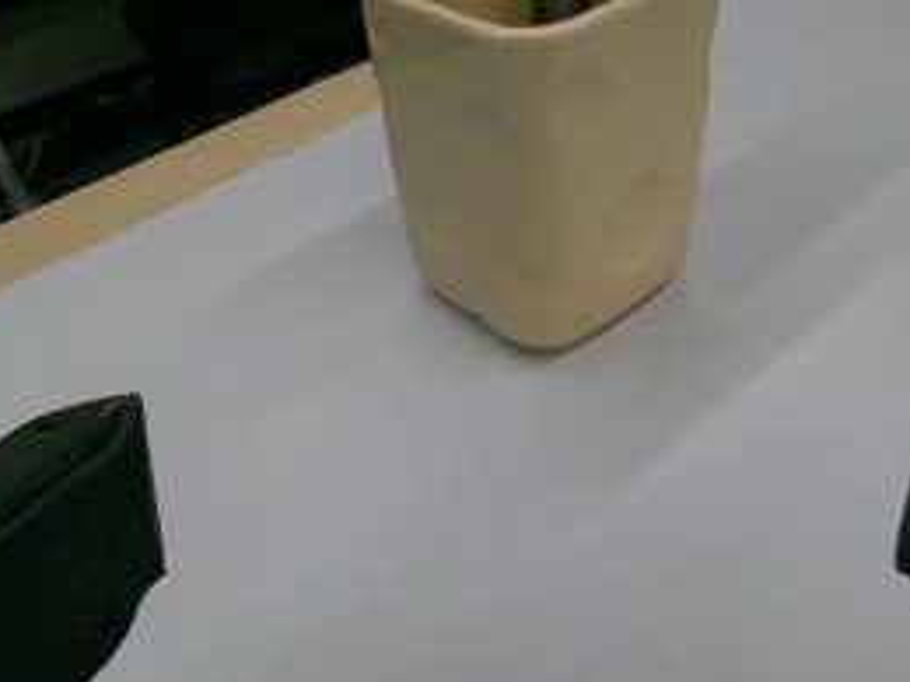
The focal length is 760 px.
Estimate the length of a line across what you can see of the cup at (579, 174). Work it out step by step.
Real span ≈ 9.8 cm
Endpoints: (393, 174), (698, 174)
Span in the image = 698 - 393 = 305 px
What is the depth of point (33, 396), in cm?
27.3
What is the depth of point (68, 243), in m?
0.378
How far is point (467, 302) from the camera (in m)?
0.263
